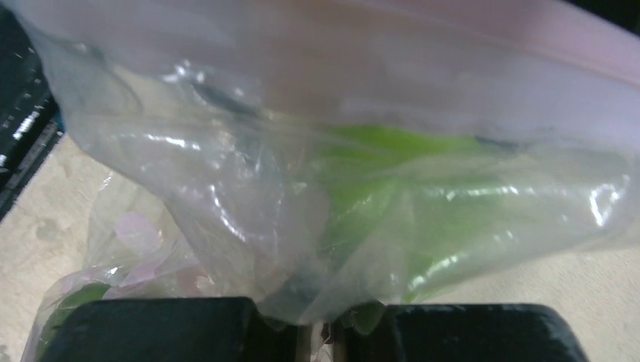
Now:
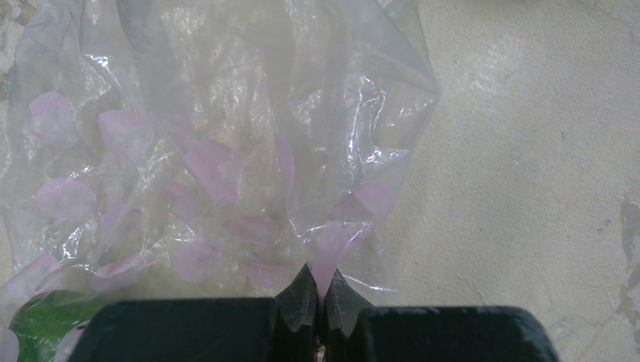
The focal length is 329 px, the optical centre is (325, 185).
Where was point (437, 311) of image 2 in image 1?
on the gripper
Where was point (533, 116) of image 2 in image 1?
[601, 300]
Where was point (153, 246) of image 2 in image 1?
hidden
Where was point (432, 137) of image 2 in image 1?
[500, 293]
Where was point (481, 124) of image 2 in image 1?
[549, 294]
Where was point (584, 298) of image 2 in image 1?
out of view
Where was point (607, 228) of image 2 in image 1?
out of view
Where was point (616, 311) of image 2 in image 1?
out of view
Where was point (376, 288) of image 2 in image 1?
out of view
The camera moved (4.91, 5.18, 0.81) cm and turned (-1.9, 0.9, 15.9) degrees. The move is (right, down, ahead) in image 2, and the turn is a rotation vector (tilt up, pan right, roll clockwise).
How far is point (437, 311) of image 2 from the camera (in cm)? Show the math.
Match in image 1: it moves with the camera, so can't triangulate
Estimated depth ≈ 3.4 cm
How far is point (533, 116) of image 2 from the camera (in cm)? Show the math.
Match in image 1: (601, 300)
Lens distortion: small
Corrected for the turn = (601, 300) rotated by (1.9, -0.9, -15.9) degrees = (609, 209)
Parallax in y = 209 - 116 = 93 px
Pixels from centre = 209 - 185 = 24 px
Depth = (focal length × move down - pixels from centre × move ahead) / parallax = (329 × 5.18 - 24 × 0.81) / 93 = (1704.22 - 19.44) / 93 = 1684.78 / 93 = 18.1 cm
